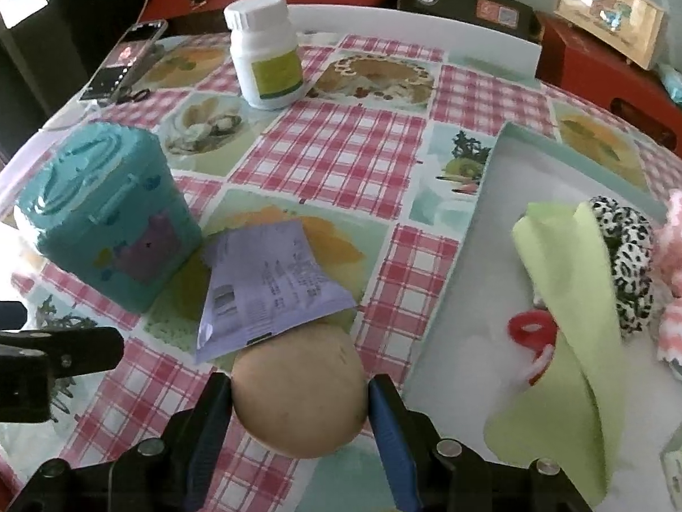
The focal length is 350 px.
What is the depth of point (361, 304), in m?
0.18
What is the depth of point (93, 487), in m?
0.06
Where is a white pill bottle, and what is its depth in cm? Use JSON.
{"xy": [266, 42], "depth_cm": 22.8}
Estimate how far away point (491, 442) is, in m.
0.13
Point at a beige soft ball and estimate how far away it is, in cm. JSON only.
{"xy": [300, 384], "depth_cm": 11.0}
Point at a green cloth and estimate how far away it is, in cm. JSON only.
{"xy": [570, 418], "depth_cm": 11.0}
